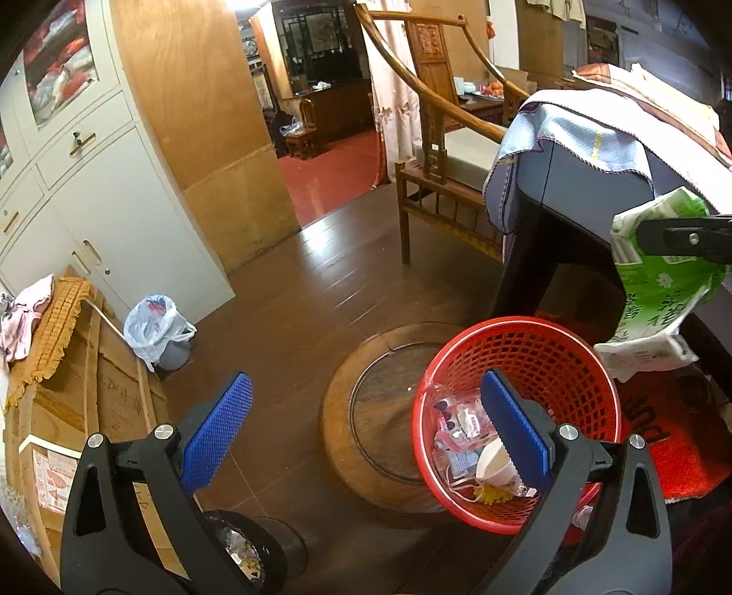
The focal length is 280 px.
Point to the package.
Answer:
[654,284]

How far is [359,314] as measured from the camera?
1027 mm

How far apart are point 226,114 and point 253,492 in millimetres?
1501

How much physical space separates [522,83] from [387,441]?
2575 millimetres

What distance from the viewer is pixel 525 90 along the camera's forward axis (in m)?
1.564

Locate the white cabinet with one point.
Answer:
(115, 206)

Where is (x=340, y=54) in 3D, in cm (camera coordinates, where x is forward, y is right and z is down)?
(269.3, -34.8, -311.8)

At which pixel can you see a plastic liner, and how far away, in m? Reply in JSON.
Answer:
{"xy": [158, 332], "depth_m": 0.789}

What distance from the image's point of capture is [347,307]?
1054 mm

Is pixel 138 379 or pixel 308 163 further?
pixel 308 163

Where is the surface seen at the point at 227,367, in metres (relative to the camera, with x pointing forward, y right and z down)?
(0.922, -0.511, 0.274)

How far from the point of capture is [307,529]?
54.9 centimetres

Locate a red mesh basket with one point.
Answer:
[540,348]

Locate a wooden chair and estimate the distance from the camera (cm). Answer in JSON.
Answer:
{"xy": [439, 151], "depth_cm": 68.4}

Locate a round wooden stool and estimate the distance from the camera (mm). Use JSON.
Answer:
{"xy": [348, 394], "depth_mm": 418}

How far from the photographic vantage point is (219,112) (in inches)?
38.42

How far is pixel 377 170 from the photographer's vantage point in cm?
211.4

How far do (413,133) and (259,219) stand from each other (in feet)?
3.622

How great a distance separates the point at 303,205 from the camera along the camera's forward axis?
189.5 centimetres

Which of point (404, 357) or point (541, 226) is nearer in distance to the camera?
point (541, 226)

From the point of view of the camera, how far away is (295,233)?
5.087 ft

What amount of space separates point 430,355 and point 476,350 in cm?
18.4

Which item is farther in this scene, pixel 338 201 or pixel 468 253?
pixel 338 201
